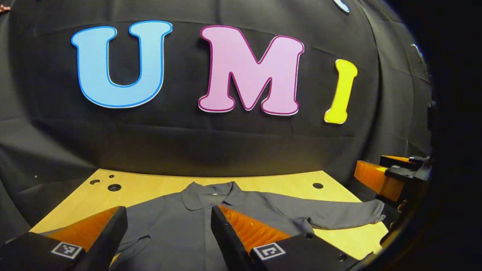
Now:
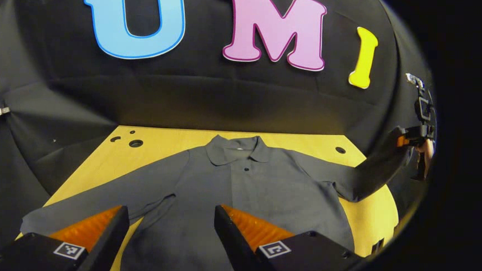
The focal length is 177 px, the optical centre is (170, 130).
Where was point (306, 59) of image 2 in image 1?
[280, 104]
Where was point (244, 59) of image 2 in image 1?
[219, 110]
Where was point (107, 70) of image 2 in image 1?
[89, 115]
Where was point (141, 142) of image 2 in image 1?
[119, 187]
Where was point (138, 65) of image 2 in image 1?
[118, 113]
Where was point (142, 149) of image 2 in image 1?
[120, 193]
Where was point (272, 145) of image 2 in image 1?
[247, 189]
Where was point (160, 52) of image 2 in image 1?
[139, 103]
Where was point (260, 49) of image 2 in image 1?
[234, 98]
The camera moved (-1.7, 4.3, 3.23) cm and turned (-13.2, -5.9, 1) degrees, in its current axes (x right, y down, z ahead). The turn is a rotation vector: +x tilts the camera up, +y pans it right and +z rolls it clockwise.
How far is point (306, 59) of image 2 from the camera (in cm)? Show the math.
Match in image 1: (280, 104)
Lens distortion: too large to triangulate
Depth ≈ 39.5 cm
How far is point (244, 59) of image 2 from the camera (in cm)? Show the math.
Match in image 1: (219, 110)
Lens distortion: too large to triangulate
Depth ≈ 46.2 cm
